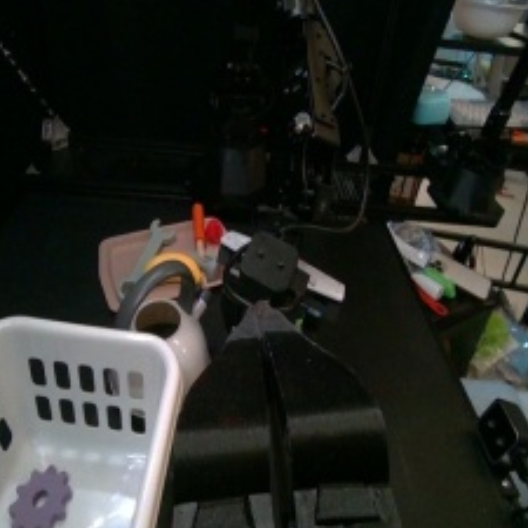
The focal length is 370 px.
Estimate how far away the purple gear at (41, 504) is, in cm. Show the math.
Real span ≈ 4.2 cm
Edge pixels: (23, 486), (56, 520)
Span in pixels = √((56 - 23)² + (520 - 486)²) = 47 px
Distance = focal length · real span / span in pixels = 370 · 4.2 / 47 = 33.1 cm
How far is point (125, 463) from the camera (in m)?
0.380
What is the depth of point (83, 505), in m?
0.353
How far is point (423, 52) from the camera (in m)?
0.735
